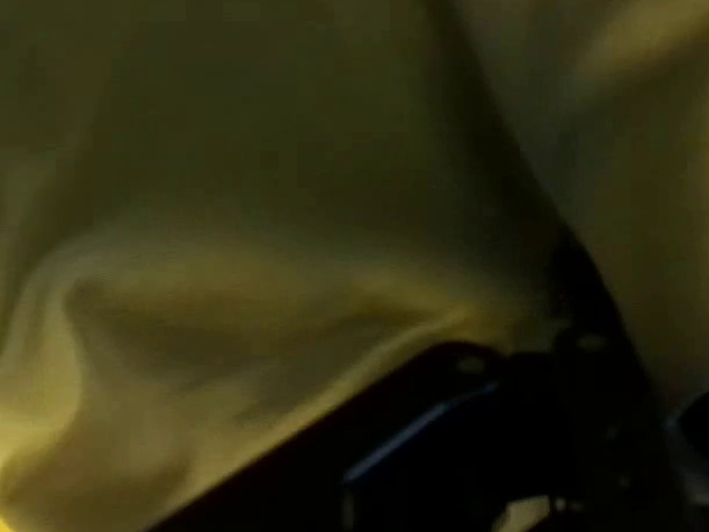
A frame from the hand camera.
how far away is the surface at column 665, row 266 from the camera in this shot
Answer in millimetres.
It's about 115 millimetres away.
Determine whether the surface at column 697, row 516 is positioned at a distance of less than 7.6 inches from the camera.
Yes.
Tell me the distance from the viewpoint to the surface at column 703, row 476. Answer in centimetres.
Close to 10.8 centimetres.
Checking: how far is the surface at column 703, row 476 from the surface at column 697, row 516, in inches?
Straight line: 1.0 inches.
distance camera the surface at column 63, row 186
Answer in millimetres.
173 millimetres, roughly.
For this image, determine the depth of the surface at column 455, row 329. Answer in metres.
It's roughly 0.153 metres from the lens.
